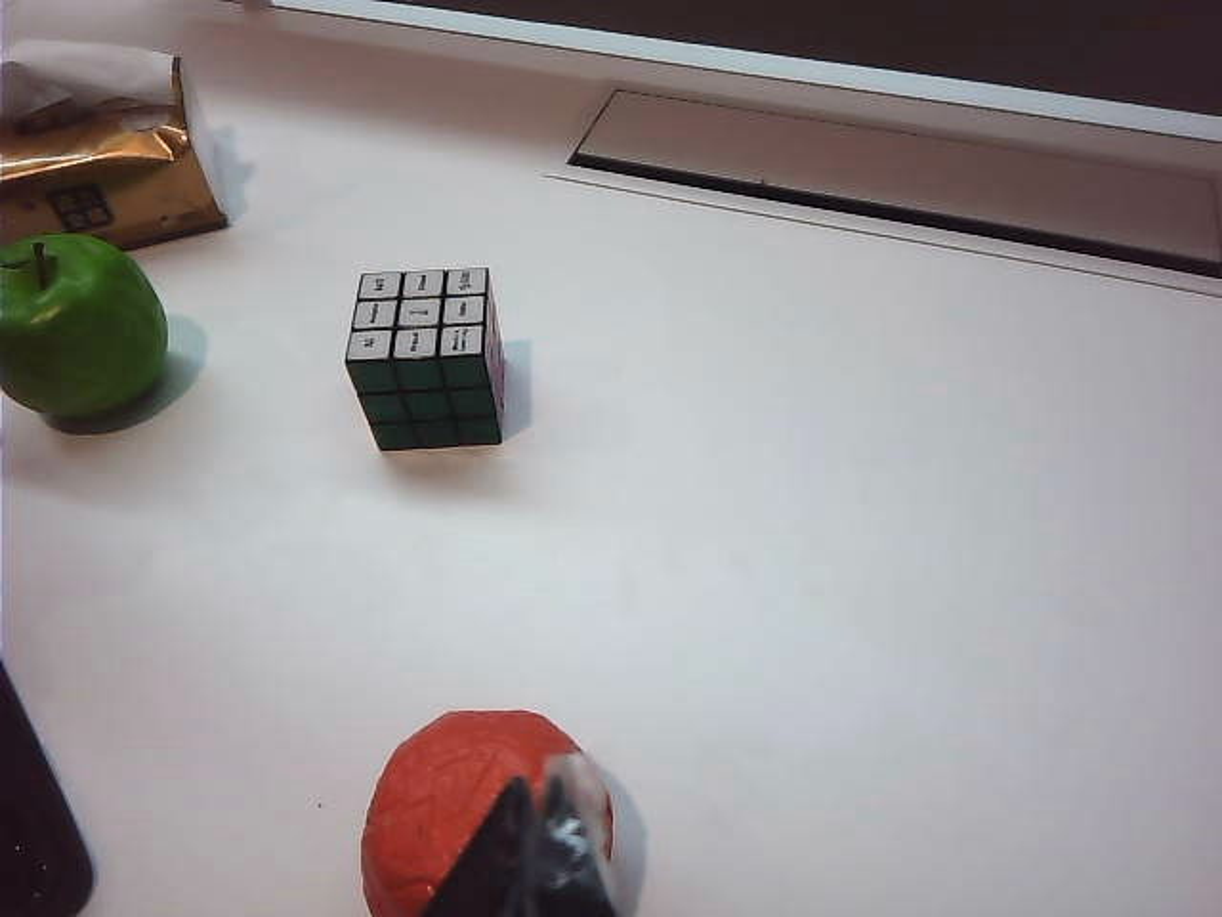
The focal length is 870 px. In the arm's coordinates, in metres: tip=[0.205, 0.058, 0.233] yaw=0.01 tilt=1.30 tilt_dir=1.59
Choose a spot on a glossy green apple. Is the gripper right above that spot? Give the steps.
Glossy green apple: at (83, 319)
Spot straight below the gripper: below the picture
Error right in the picture ~ -0.232 m
Error up in the picture ~ 0.253 m
Picture right, in the arm's axes = (cos(yaw), sin(yaw)) = (cos(0.01), sin(0.01)) = (1.000, 0.010)
Picture up, in the arm's axes = (-sin(yaw), cos(yaw)) = (-0.010, 1.000)
Move = error right * picture right + error up * picture up = -0.232 * (1.000, 0.010) + 0.253 * (-0.010, 1.000) = (-0.235, 0.251) m
New position = tip + move = (0.205, 0.058) + (-0.235, 0.251) = (-0.030, 0.309) m
Length of the move = sqrt((-0.235)**2 + 0.251**2) = 0.344 m
Lined up (within 0.02 m)? 0.344 >= 0.02, so no
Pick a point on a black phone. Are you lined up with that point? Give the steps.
Black phone: at (44, 860)
Spot straight below the gripper: below the picture
Error right in the picture ~ -0.186 m
Error up in the picture ~ 0.052 m
Picture right, in the arm's axes = (cos(yaw), sin(yaw)) = (cos(0.01), sin(0.01)) = (1.000, 0.010)
Picture up, in the arm's axes = (-sin(yaw), cos(yaw)) = (-0.010, 1.000)
Move = error right * picture right + error up * picture up = -0.186 * (1.000, 0.010) + 0.052 * (-0.010, 1.000) = (-0.187, 0.050) m
New position = tip + move = (0.205, 0.058) + (-0.187, 0.050) = (0.018, 0.108) m
Length of the move = sqrt((-0.187)**2 + 0.050**2) = 0.194 m
Lined up (within 0.02 m)? 0.194 >= 0.02, so no
